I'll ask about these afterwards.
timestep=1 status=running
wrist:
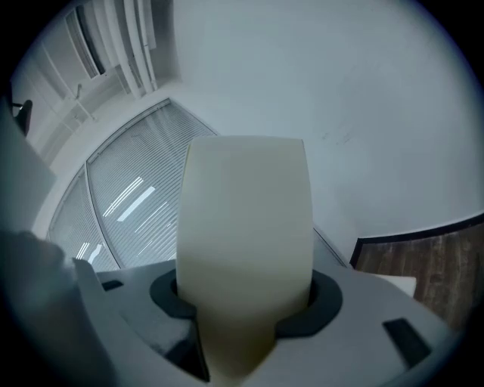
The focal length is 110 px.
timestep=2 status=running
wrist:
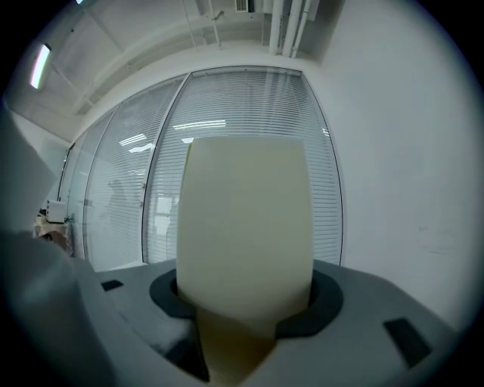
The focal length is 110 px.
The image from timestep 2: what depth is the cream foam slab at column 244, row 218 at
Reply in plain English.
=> Measured from the camera, the cream foam slab at column 244, row 218 is 6.0 cm away.
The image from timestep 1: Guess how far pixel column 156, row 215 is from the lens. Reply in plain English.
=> Pixel column 156, row 215 sits 58.3 cm from the camera.
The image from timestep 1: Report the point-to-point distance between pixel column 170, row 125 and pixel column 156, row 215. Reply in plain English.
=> The Euclidean distance from pixel column 170, row 125 to pixel column 156, row 215 measures 76.1 cm.
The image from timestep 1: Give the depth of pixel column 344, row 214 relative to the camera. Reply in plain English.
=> From the lens, pixel column 344, row 214 is about 59.3 cm away.
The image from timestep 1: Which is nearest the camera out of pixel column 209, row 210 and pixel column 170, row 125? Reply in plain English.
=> For pixel column 209, row 210 versus pixel column 170, row 125, closer to the camera is pixel column 209, row 210.
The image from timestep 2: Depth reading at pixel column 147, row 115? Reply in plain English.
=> From where the picture was taken, pixel column 147, row 115 is about 71.2 cm away.
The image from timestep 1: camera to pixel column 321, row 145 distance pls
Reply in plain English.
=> The camera sees pixel column 321, row 145 at a depth of 50.0 cm.
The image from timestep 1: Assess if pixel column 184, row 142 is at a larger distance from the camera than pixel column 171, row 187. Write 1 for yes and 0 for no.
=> 1
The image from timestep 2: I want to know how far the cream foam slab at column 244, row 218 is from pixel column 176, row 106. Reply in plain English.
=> Straight-line distance, the cream foam slab at column 244, row 218 to pixel column 176, row 106: 110.4 cm.
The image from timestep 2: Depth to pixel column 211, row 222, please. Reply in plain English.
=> Pixel column 211, row 222 is at a depth of 6.0 cm.
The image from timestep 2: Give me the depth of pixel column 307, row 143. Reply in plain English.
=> The range from the camera to pixel column 307, row 143 is 58.2 cm.
